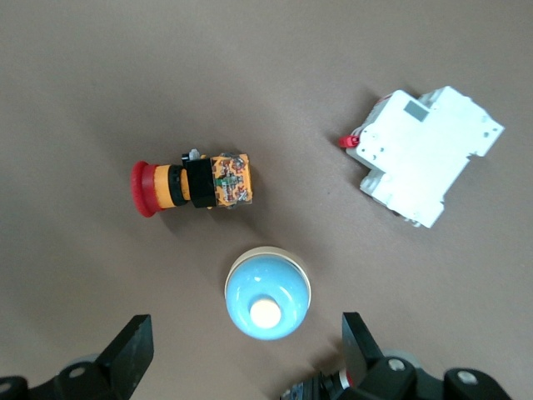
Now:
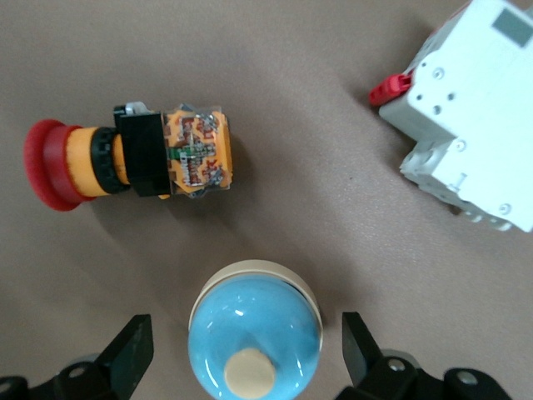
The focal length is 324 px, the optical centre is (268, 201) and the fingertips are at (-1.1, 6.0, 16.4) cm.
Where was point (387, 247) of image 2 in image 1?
[353, 237]
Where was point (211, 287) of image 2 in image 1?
[239, 264]
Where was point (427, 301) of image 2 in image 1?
[380, 272]
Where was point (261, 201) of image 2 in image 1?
[270, 207]
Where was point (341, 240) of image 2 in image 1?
[323, 233]
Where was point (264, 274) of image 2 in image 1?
[273, 255]
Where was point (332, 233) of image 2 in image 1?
[317, 228]
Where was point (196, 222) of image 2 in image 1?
[228, 221]
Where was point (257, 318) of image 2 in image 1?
[269, 282]
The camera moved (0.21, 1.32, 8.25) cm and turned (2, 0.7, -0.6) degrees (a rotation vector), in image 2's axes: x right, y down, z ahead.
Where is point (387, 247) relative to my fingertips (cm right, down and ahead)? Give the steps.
In image 1: (353, 237)
Lens distortion: small
Corrected for the turn = (353, 237) rotated by (-2, -0.7, 0.6) degrees = (349, 249)
Disparity in x = 349 - 387 = -38 px
Pixels from centre = 349 - 268 = 81 px
Depth = (focal length · move right - pixels from centre · move ahead) / disparity = (324 · 0.21 - 81 · 8.25) / (-38) = (68.04 - 668.25) / (-38) = -600.21 / (-38) = 15.8 cm
Right of the camera = (x - centre x) · depth / focal length = (387 - 268) · 15.8 / 324 = 5.8 cm
Down from the camera = (y - centre y) · depth / focal length = (247 - 201) · 15.8 / 324 = 2.2 cm
From the fingertips = (right, down, depth) - fingertips = (5.8, 2.2, 15.8) - (-1.1, 6.0, 16.4) = (6.9, -3.8, -0.6) cm
Between the fingers? no
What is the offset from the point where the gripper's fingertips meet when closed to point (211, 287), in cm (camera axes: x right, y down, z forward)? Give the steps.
In image 1: (239, 264)
Lens distortion: small
Corrected for the turn = (239, 264) rotated by (-2, -0.7, 0.6) degrees = (234, 276)
Disparity in x = 234 - 211 = 23 px
Pixels from centre = 234 - 268 = -34 px
Depth = (focal length · move right - pixels from centre · move ahead) / disparity = (324 · 0.21 - (-34) · 8.25) / 23 = (68.04 - (-280.5)) / 23 = 348.54 / 23 = 15.2 cm
Right of the camera = (x - centre x) · depth / focal length = (211 - 268) · 15.2 / 324 = -2.7 cm
Down from the camera = (y - centre y) · depth / focal length = (287 - 201) · 15.2 / 324 = 4.0 cm
From the fingertips = (right, down, depth) - fingertips = (-2.7, 4.0, 15.2) - (-1.1, 6.0, 16.4) = (-1.6, -2.0, -1.2) cm
Between the fingers? no
